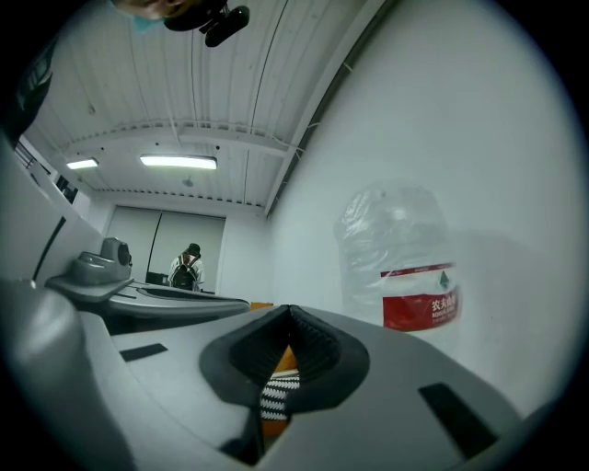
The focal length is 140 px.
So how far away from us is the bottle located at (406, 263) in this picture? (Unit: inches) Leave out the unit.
7.3
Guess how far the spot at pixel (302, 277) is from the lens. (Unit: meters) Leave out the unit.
1.215
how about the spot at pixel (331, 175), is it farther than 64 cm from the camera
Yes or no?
yes
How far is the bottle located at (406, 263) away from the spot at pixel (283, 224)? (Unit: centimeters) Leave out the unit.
191.6
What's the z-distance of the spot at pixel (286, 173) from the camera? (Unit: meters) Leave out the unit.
2.130
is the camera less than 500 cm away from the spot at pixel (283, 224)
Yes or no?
yes
